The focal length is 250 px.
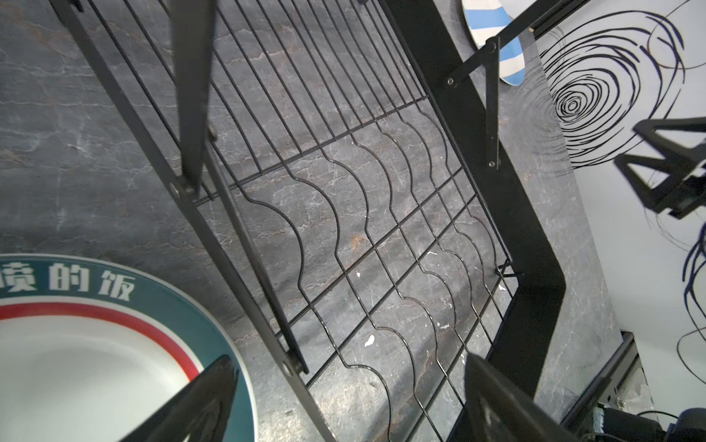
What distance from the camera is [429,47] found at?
266 millimetres

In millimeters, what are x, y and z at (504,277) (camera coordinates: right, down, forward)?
(198, 65, 317)

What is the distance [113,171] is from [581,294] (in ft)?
2.23

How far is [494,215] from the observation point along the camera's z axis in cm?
30.2

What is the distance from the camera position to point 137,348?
0.13m

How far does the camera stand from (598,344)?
457mm

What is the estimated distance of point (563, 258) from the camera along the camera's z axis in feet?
1.49

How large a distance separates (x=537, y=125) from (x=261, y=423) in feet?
2.15

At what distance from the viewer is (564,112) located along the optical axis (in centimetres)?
63.5

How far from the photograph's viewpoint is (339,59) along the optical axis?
9.75 inches

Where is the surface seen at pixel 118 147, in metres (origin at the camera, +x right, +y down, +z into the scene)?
(-0.144, -0.044, 0.152)

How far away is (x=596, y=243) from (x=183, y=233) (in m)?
0.82

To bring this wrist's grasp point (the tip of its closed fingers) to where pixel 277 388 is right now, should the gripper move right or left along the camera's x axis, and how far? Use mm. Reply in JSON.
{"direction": "left", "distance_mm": 51}

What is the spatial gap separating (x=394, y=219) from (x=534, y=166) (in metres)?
0.39

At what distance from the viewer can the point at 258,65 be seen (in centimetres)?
20.3

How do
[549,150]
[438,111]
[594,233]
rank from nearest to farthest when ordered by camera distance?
[438,111], [549,150], [594,233]

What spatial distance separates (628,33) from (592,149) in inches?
9.02

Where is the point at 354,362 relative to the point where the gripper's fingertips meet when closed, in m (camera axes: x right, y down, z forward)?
(0.003, 0.056, 0.106)

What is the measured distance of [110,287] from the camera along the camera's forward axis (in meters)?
0.12

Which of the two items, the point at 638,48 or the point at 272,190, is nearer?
the point at 272,190

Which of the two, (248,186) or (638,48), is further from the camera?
(638,48)

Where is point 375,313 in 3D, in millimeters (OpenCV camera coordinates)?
(22, 75, 218)

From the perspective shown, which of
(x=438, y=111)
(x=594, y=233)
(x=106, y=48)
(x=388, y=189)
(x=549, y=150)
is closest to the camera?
(x=106, y=48)

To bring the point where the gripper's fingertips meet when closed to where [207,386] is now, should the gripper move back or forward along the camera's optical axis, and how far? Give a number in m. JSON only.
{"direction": "back", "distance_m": 0.023}

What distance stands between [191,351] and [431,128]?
313mm

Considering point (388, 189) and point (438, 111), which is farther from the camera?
point (438, 111)

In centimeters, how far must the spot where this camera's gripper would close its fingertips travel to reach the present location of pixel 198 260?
12.4
